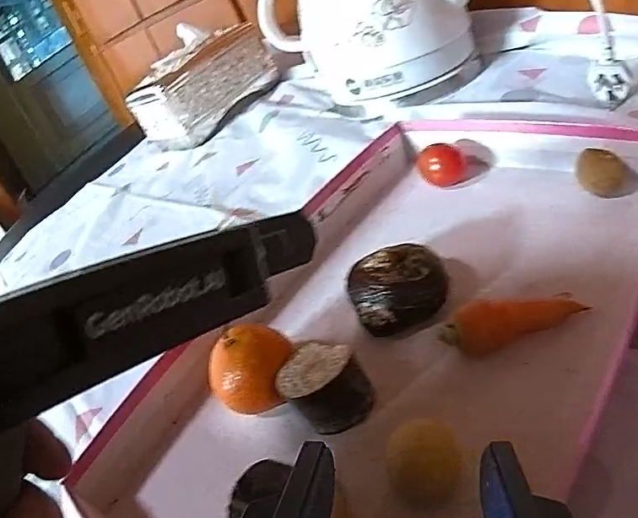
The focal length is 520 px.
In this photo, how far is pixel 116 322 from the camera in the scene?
0.279 feet

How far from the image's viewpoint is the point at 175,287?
0.312 feet

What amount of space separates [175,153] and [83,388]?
611 mm

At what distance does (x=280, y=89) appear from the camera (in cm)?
64.8

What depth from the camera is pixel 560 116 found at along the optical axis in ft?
0.985

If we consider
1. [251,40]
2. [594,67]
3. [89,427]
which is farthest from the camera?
[251,40]

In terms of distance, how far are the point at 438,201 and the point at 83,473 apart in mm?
243

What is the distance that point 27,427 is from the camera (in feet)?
0.374

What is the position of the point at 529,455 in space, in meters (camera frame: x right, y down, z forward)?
(0.071, 0.067, 0.159)

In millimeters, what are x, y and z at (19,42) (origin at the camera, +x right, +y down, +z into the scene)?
(-2511, -1809, 3499)

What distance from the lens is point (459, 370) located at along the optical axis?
0.200 metres

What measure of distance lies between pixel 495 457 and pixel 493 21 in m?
0.486

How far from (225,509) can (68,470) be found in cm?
9.0

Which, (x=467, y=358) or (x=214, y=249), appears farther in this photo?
(x=467, y=358)

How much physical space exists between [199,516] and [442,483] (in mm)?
108

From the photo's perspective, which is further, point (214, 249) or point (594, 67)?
point (594, 67)

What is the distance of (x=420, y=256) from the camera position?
230 mm

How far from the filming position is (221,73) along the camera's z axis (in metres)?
0.621

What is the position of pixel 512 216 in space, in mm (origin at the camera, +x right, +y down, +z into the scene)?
(102, -24, 262)

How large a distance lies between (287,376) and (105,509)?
120mm

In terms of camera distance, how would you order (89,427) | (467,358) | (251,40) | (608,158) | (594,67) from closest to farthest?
(467,358) < (608,158) < (89,427) < (594,67) < (251,40)

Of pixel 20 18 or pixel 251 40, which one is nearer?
pixel 251 40

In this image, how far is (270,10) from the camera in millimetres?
497
